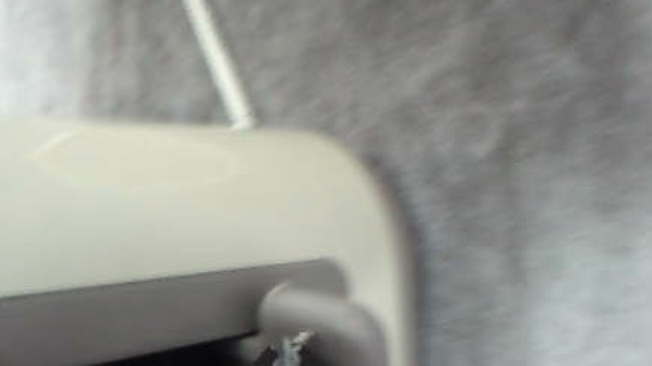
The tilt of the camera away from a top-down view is 43°.
